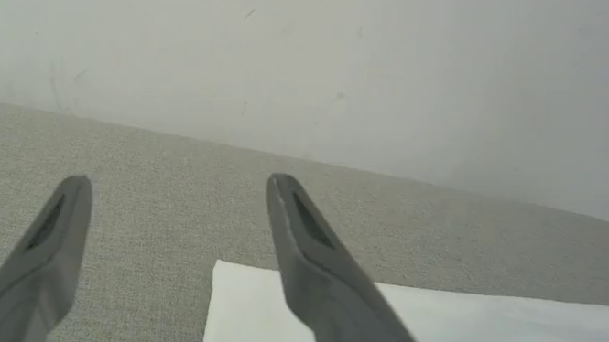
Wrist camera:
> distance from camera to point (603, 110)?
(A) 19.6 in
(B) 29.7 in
(B)
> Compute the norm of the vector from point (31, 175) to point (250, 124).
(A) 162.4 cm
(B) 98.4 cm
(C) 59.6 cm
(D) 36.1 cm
(D)
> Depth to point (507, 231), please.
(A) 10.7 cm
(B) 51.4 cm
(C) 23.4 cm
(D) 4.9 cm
(B)
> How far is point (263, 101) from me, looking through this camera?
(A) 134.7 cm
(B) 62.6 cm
(B)
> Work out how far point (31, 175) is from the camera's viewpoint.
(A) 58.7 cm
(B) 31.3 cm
(B)
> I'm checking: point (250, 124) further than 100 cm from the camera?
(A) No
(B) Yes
(A)
